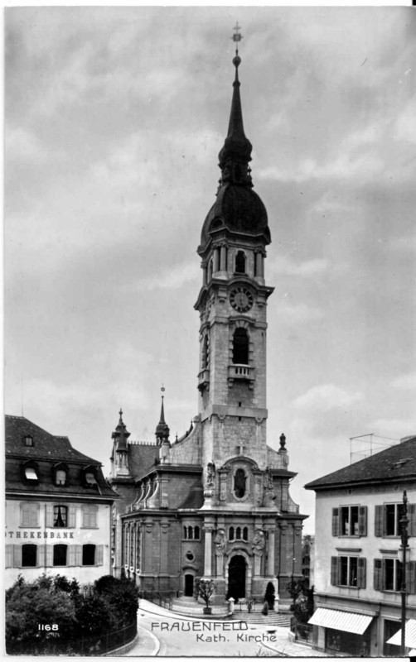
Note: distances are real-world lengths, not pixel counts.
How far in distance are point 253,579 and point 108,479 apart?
596 inches

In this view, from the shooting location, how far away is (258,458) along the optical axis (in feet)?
143

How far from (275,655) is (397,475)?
687 centimetres

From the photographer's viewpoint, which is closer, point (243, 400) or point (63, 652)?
point (63, 652)

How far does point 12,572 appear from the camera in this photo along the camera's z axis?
2159 centimetres

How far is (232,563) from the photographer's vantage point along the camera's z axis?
140 ft

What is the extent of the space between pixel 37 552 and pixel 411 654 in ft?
40.1

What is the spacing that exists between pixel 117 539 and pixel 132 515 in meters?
5.79

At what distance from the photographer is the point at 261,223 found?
127ft

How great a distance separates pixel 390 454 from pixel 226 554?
69.4 ft

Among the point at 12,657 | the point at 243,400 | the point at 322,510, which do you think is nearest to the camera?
the point at 12,657

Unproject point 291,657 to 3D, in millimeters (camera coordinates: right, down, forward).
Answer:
(2329, 9143, 19156)

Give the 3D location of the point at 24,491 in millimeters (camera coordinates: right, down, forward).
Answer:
(-6369, 5564, 23766)

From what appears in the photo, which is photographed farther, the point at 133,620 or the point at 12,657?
the point at 133,620

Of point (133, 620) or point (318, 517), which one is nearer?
point (133, 620)

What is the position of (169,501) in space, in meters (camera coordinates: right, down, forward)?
(-2.47, 10.91, 43.88)

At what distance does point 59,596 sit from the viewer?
20984mm

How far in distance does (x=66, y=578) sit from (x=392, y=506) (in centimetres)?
1155

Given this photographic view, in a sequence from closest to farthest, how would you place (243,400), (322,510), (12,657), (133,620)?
(12,657) → (133,620) → (322,510) → (243,400)

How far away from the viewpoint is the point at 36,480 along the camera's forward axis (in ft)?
80.1

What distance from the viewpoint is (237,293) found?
4188 cm

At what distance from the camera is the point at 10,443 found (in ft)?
75.4

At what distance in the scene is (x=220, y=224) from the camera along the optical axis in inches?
1583
